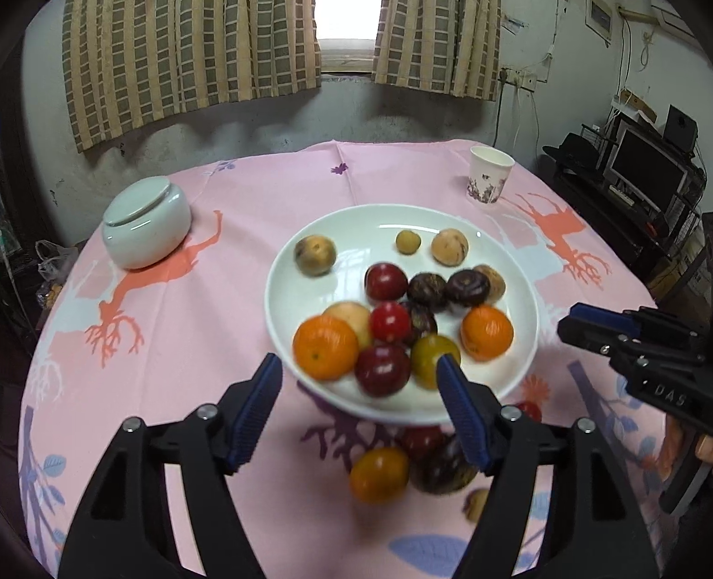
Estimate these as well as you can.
- hey which is further back, the spot at (487, 445) or the spot at (318, 406)
- the spot at (318, 406)
- I want to know how far the spot at (405, 407) is from the camera. Round it. Write numbers in words.
- nineteen centimetres
- What distance separates the spot at (438, 473) from the camera? Round it. Write numbers in words.
- fourteen centimetres
- Who is nearer to the camera, the spot at (270, 421) or the spot at (218, 418)?
- the spot at (218, 418)
- From the camera, how far is the spot at (351, 459)? Round it. Write numbers in words.
- seventeen centimetres
